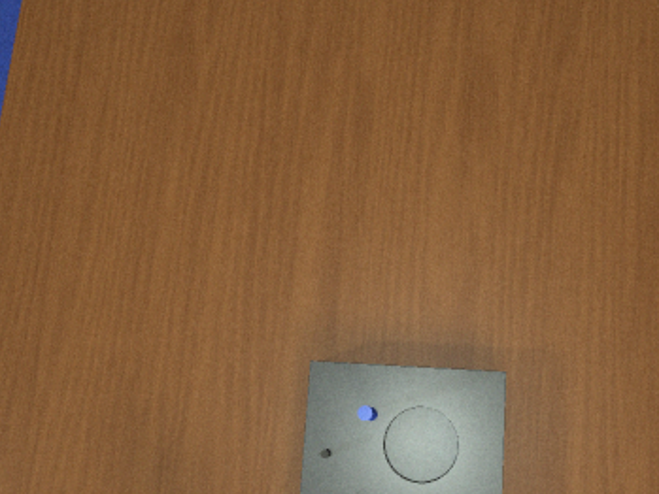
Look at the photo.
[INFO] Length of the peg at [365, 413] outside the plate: 3.8 cm
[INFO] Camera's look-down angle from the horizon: 75 degrees
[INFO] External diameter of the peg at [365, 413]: 0.8 cm
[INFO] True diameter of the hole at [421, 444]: 4.6 cm
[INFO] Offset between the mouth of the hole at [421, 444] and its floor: 1.5 cm
